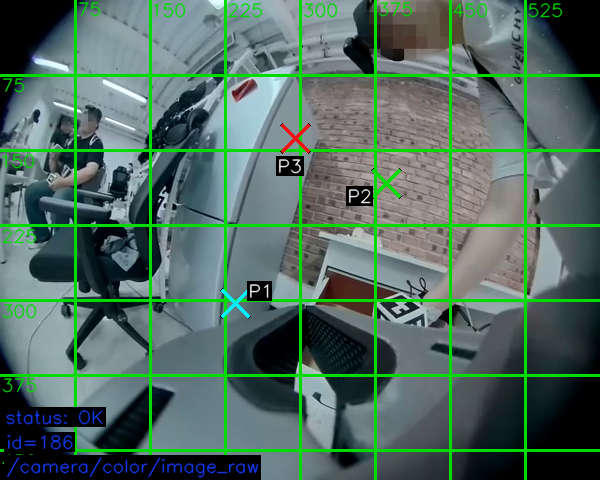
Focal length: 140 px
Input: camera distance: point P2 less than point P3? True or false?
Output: False
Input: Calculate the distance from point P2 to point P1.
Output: 45.1 inches
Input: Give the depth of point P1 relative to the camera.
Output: 25.4 inches
